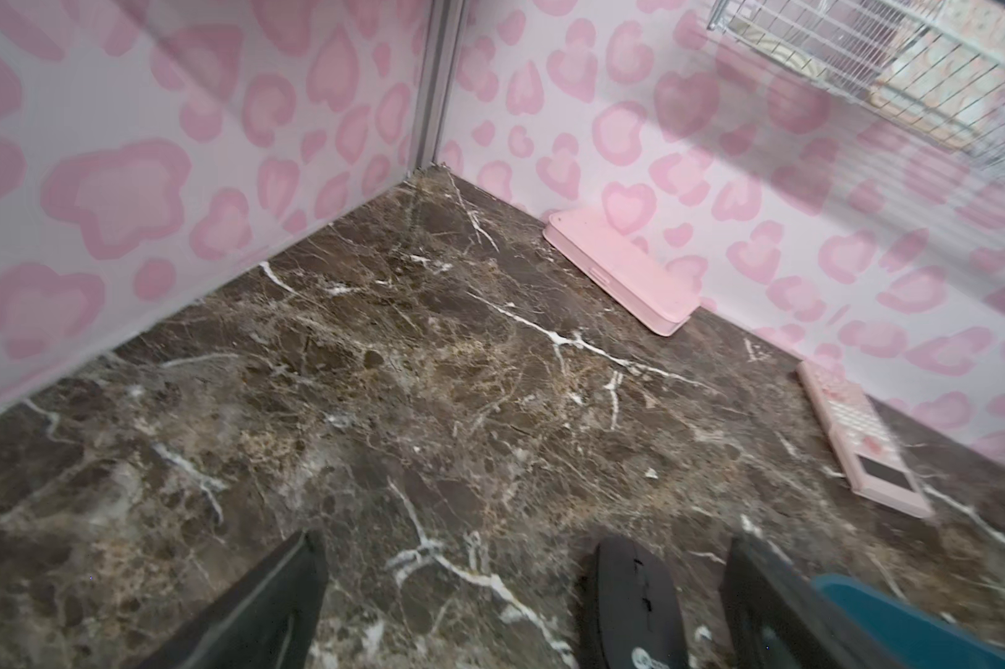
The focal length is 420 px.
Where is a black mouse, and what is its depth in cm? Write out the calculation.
Pixel: (635, 636)
Endpoints: (582, 613), (681, 613)
Span in pixels = 681 - 582 = 99 px
Physical span ≈ 5.7 cm
Depth = focal length * physical span / span in pixels = 420 * 5.7 / 99 = 24.2 cm
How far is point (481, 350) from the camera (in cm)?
36.7
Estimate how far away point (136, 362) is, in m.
0.264
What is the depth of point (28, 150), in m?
0.227
